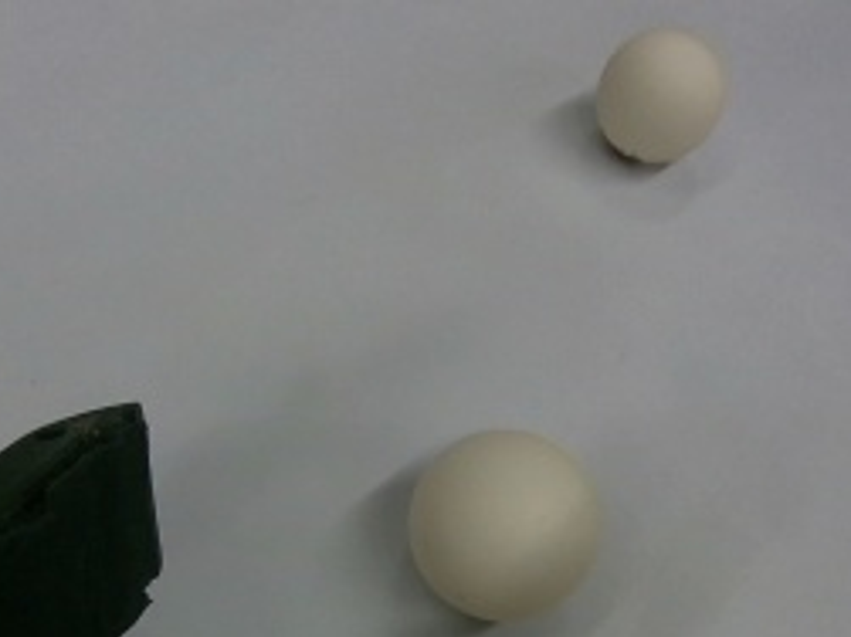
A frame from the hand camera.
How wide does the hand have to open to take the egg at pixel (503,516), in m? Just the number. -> 0.038
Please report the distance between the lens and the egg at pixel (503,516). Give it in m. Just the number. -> 0.141
